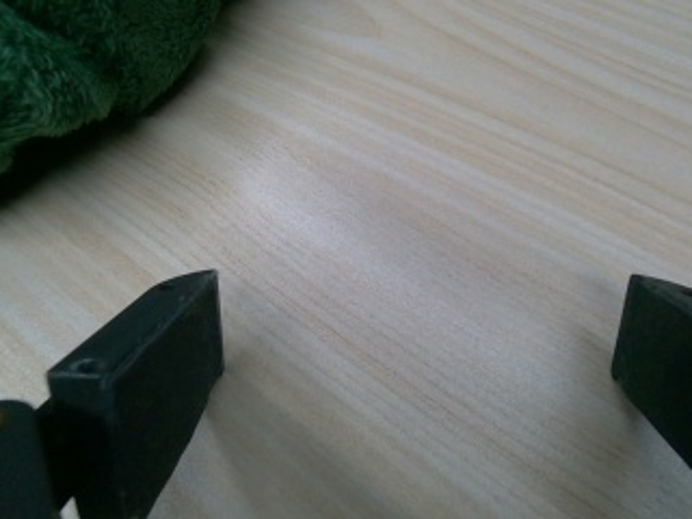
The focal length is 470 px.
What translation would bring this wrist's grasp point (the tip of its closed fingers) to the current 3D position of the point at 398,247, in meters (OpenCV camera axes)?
(-0.002, -0.009, 0.003)

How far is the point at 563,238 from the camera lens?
11.3 cm

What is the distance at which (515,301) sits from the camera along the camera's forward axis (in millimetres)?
106

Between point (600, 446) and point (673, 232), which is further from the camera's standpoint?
point (673, 232)

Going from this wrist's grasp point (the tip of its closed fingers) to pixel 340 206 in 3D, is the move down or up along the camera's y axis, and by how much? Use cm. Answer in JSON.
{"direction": "up", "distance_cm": 2.0}

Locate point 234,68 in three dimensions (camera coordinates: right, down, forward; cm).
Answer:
(-3.4, -5.9, 14.7)

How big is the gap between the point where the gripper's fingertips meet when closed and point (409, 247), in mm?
10

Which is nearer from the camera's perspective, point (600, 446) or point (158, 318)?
point (158, 318)

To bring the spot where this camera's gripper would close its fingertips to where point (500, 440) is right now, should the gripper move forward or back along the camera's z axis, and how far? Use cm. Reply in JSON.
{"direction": "back", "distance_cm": 1.9}

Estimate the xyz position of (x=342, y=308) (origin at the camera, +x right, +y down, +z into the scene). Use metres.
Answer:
(-0.001, 0.011, 0.108)

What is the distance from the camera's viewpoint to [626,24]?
0.494 ft

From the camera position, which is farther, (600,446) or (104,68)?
(104,68)

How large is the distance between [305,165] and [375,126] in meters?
0.023

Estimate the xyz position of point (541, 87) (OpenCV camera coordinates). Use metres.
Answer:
(0.059, -0.052, 0.138)

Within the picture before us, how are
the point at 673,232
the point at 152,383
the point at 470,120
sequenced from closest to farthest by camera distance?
the point at 152,383
the point at 673,232
the point at 470,120

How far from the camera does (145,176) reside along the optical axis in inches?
5.05

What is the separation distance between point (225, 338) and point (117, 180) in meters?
0.056

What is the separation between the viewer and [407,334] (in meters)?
0.104

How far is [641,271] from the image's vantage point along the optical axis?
108 mm

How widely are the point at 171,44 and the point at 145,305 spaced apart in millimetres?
93

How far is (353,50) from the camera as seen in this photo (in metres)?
0.149

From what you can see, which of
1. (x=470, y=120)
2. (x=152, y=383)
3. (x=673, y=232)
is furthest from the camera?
(x=470, y=120)

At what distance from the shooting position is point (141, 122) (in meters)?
0.138

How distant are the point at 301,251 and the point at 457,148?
52 millimetres

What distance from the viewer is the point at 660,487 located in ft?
0.284

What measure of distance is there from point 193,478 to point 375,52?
128 mm
